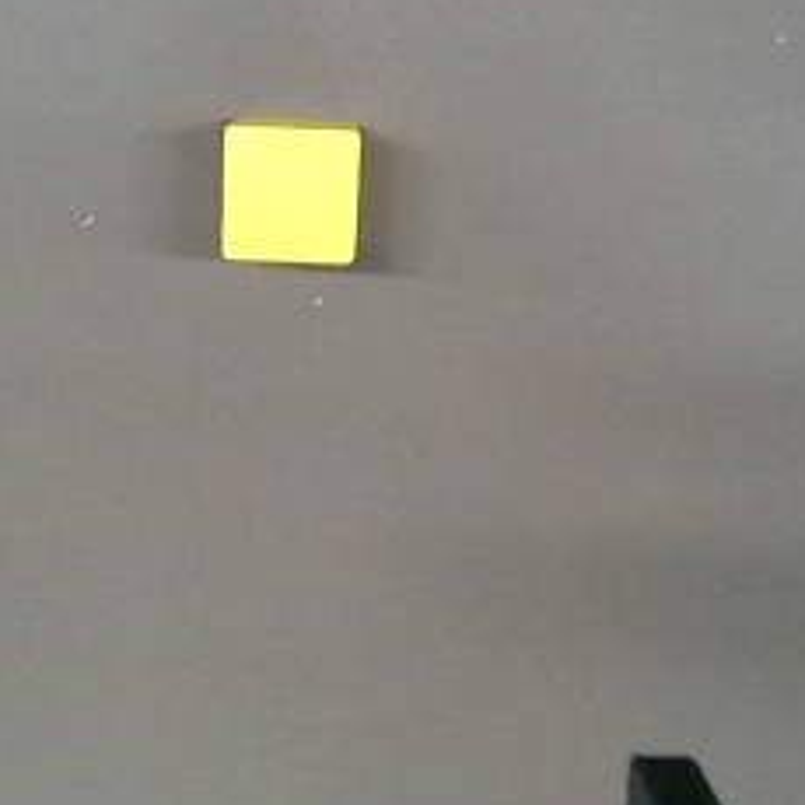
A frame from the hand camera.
Estimate depth: the cube. Give it in inches. Digits only.
19.8
To pick up the cube, how wide is it across? Give it in inches. Digits only.
2.1
